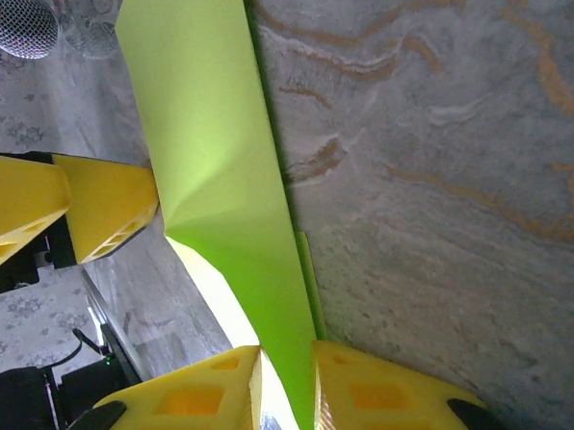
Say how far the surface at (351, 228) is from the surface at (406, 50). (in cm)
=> 3.7
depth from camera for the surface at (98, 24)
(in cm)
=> 21.1
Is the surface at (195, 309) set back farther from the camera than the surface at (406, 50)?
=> yes
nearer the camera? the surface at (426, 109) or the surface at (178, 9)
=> surface at (426, 109)
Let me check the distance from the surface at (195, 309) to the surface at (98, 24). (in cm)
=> 16.9
